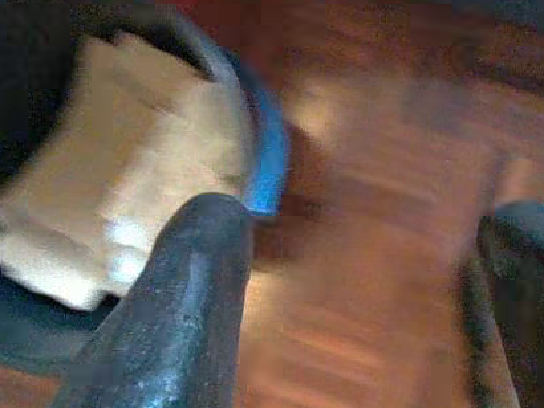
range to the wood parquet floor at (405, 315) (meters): 0.635
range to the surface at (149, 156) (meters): 0.519
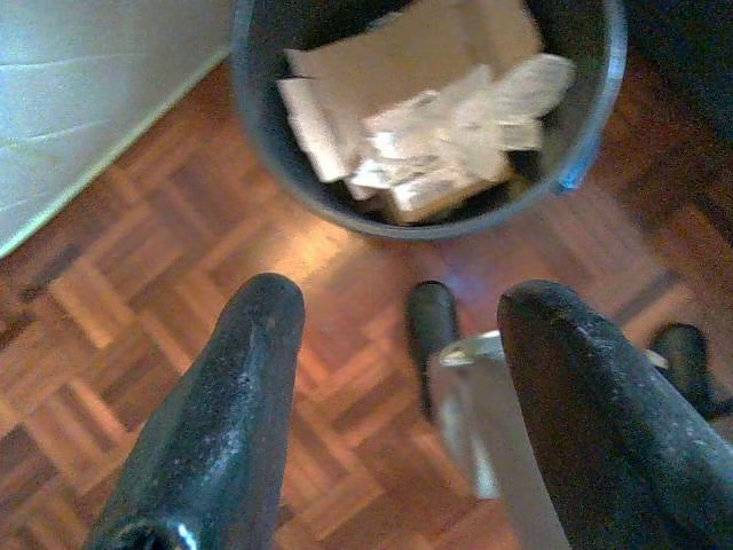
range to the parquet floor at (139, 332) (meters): 0.638
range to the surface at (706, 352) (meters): 0.604
